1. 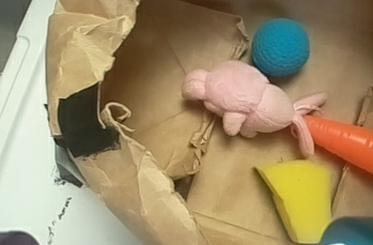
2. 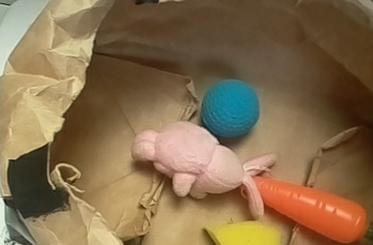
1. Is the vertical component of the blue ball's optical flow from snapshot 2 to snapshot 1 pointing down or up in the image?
up
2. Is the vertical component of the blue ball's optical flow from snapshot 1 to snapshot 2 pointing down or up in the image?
down
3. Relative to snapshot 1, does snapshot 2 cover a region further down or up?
up
